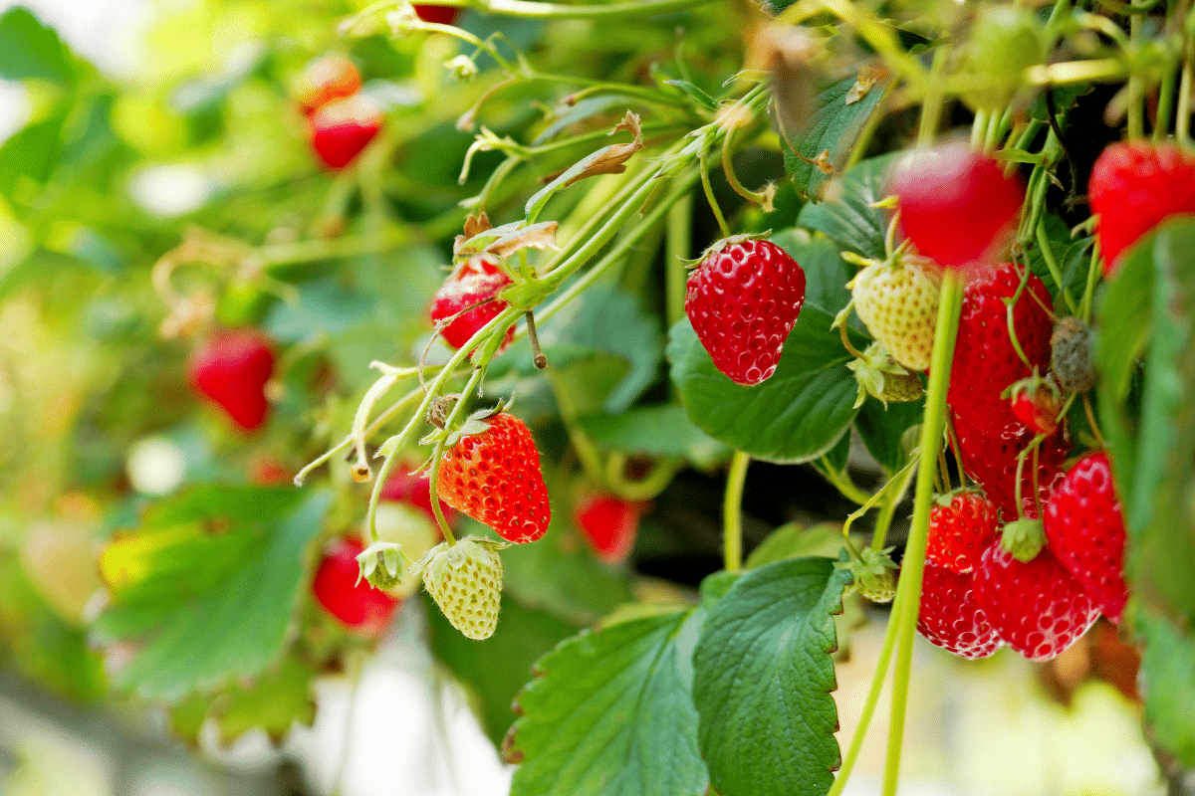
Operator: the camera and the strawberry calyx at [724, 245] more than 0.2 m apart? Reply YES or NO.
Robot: YES
